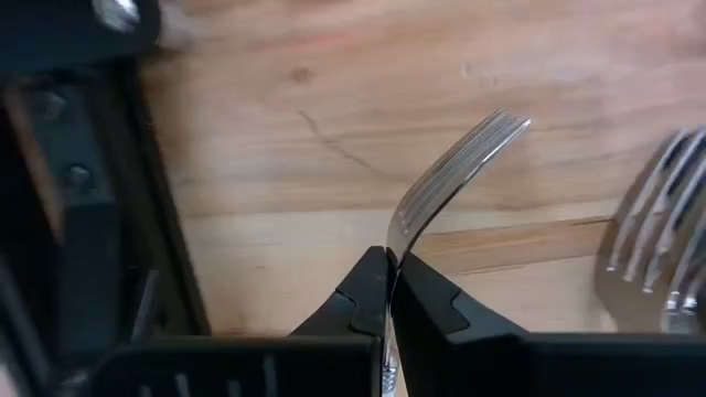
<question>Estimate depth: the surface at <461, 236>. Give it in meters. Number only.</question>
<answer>0.125</answer>
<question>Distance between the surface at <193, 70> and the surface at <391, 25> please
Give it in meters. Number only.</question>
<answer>0.065</answer>
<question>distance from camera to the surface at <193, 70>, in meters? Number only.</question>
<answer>0.116</answer>
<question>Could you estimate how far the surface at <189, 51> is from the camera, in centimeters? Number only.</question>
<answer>11.4</answer>
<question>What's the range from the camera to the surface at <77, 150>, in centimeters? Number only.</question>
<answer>10.8</answer>
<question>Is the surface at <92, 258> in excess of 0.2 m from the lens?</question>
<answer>no</answer>
